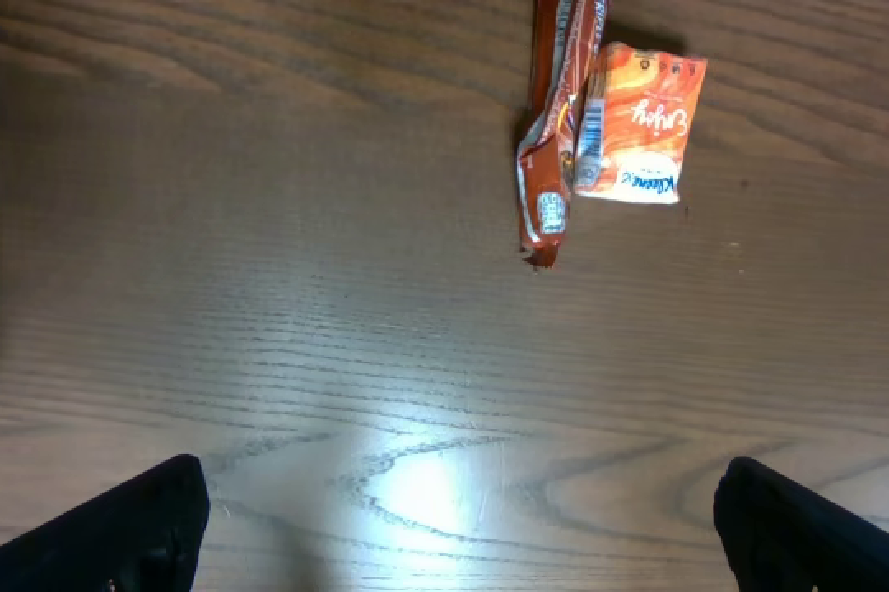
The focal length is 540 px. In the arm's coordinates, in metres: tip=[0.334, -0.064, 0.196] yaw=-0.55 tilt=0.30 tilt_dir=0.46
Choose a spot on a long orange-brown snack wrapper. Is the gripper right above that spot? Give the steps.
Long orange-brown snack wrapper: pixel (555, 134)
Where the gripper would land: (398, 283)
Offset right in the image ≈ 0.074 m
Offset up in the image ≈ 0.078 m
Image right, in the arm's axes = (cos(yaw), sin(yaw)) = (cos(-0.55), sin(-0.55)) = (0.853, -0.523)
Image up, in the arm's axes = (-sin(yaw), cos(yaw)) = (0.523, 0.853)
Move = offset right * image right + offset up * image up = 0.074 * (0.853, -0.523) + 0.078 * (0.523, 0.853) = (0.104, 0.028) m
Target = tip + move = (0.334, -0.064) + (0.104, 0.028) = (0.438, -0.036) m
Length of the move = sqrt(0.104^2 + 0.028^2) = 0.108 m
Lined up (within 0.02 m)? 0.108 >= 0.02, so no
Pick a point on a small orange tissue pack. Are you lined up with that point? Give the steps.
Small orange tissue pack: pixel (639, 122)
Where the gripper would land: (398, 283)
Offset right in the image ≈ 0.116 m
Offset up in the image ≈ 0.085 m
Image right, in the arm's axes = (cos(yaw), sin(yaw)) = (cos(-0.55), sin(-0.55)) = (0.853, -0.523)
Image up, in the arm's axes = (-sin(yaw), cos(yaw)) = (0.523, 0.853)
Move = offset right * image right + offset up * image up = 0.116 * (0.853, -0.523) + 0.085 * (0.523, 0.853) = (0.143, 0.012) m
Target = tip + move = (0.334, -0.064) + (0.143, 0.012) = (0.477, -0.052) m
Length of the move = sqrt(0.143^2 + 0.012^2) = 0.144 m
Lined up (within 0.02 m)? 0.144 >= 0.02, so no
